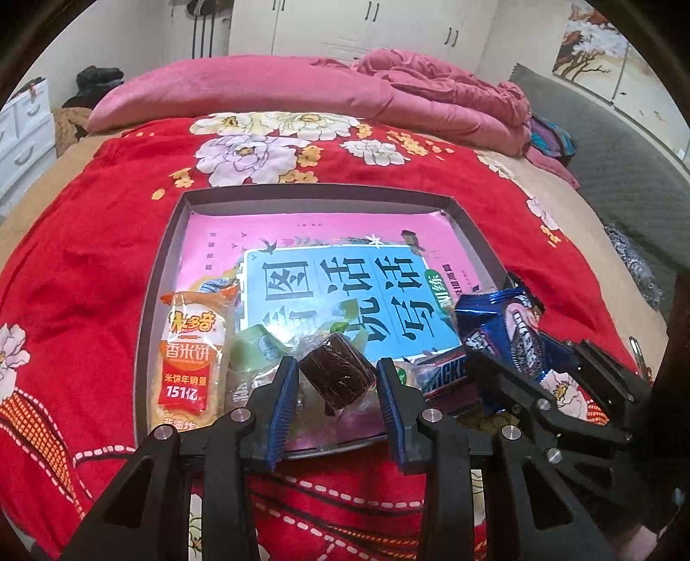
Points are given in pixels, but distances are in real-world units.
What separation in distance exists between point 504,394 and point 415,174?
1.044ft

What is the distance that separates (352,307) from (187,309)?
12.2 centimetres

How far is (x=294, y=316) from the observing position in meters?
0.193

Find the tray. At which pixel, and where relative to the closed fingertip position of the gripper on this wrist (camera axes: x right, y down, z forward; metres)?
(172,241), offset (-0.141, -0.080, 0.058)

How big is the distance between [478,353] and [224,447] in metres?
0.118

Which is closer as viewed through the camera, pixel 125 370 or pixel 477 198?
pixel 125 370

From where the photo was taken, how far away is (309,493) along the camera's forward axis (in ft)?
0.409

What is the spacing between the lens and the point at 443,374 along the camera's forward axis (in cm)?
16.5

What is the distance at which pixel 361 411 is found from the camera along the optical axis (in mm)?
134

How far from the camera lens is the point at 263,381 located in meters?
0.124

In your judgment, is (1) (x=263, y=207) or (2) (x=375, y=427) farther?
(1) (x=263, y=207)

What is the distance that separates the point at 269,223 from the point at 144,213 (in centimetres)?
14.6

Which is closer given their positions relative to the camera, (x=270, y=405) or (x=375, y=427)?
(x=270, y=405)

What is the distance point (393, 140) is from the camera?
1.343 feet

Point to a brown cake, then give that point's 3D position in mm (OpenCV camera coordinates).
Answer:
[337, 370], at (-1, 31, 106)

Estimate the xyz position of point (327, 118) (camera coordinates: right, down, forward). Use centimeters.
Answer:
(-2.3, -33.4, 42.0)

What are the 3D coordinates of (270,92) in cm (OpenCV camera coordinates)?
(-14.5, -42.2, 42.3)

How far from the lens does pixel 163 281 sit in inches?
6.70

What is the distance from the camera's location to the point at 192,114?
39.8cm
